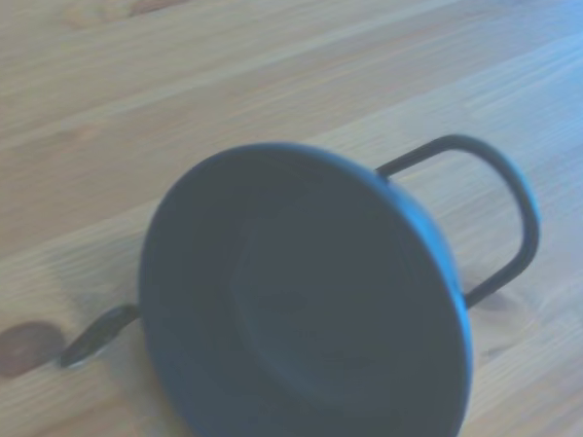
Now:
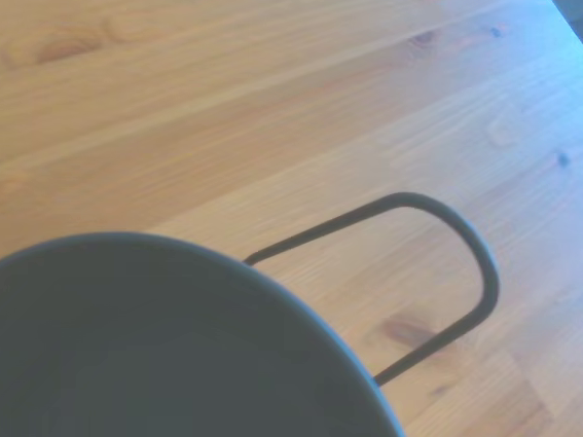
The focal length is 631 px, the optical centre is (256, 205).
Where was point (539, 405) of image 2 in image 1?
out of view
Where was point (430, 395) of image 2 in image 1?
[486, 357]
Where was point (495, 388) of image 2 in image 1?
[559, 354]
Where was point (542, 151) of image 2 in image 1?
out of view
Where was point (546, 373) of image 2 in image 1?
out of view
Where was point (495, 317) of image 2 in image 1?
[564, 281]
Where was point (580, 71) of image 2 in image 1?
out of view
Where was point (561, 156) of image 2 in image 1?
out of view
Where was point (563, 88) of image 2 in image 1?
out of view
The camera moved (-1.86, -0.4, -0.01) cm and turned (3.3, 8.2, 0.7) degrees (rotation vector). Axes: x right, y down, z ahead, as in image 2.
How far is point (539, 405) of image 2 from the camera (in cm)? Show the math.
In image 1: out of view, so can't triangulate
Depth: about 34.2 cm
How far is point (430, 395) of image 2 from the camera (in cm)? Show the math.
In image 1: (486, 357)
Lens distortion: small
Without the rotation = (486, 357) rotated by (-3.3, -8.2, -0.7) degrees = (393, 387)
Parallax in x = 393 - 430 = -37 px
Pixels from centre = 393 - 256 = 137 px
Depth = (focal length * move right - pixels from centre * move ahead) / parallax = (631 * (-1.86) - 137 * (-0.01)) / (-37) = (-1173.66 - (-1.37)) / (-37) = -1172.29 / (-37) = 31.7 cm
